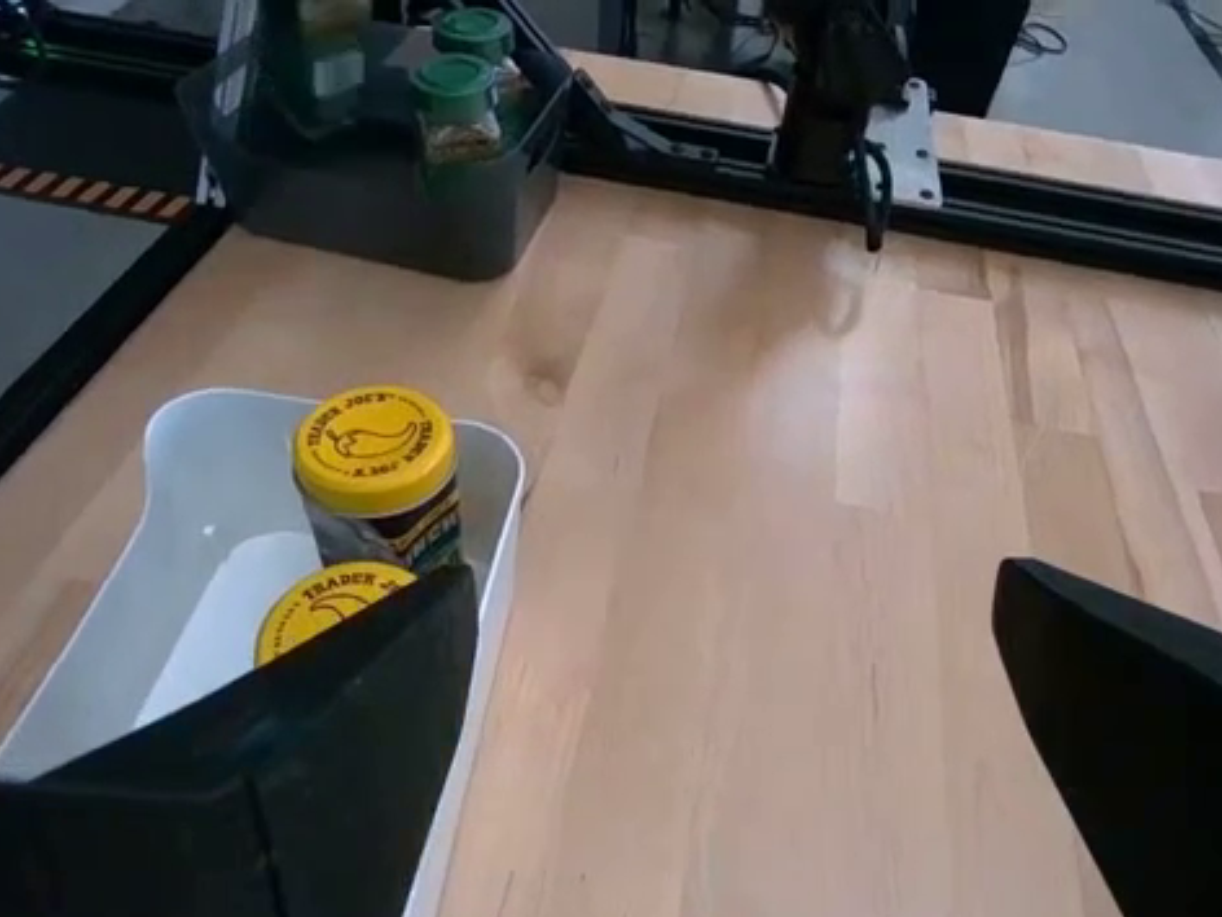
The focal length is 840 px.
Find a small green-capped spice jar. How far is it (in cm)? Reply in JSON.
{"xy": [454, 81], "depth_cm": 42.9}
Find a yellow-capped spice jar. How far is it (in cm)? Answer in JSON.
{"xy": [374, 439], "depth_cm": 26.0}
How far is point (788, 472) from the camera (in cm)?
41.8
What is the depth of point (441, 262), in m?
0.485
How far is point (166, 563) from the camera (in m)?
0.317
